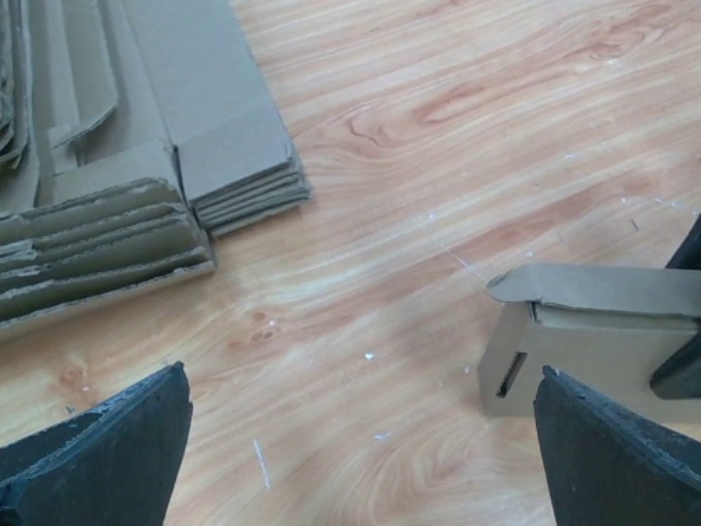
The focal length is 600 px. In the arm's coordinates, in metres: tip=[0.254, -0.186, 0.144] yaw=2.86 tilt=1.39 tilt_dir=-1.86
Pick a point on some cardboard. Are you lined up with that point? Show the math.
Cardboard: at (597, 319)
Where the gripper would land if it went straight down: (359, 492)
Gap right in the picture ≈ 0.084 m
Gap up in the picture ≈ 0.043 m
Picture right, in the arm's axes = (cos(yaw), sin(yaw)) = (cos(2.86), sin(2.86)) = (-0.961, 0.278)
Picture up, in the arm's axes = (-sin(yaw), cos(yaw)) = (-0.278, -0.961)
Move = gap right × picture right + gap up × picture up = 0.084 × (-0.961, 0.278) + 0.043 × (-0.278, -0.961) = (-0.093, -0.018) m
Goal = tip + move = (0.254, -0.186) + (-0.093, -0.018) = (0.161, -0.204) m
Distance to move = √((-0.093)² + (-0.018)²) = 0.095 m
Lined up (within 0.02 m)? 0.095 ≥ 0.02, so no
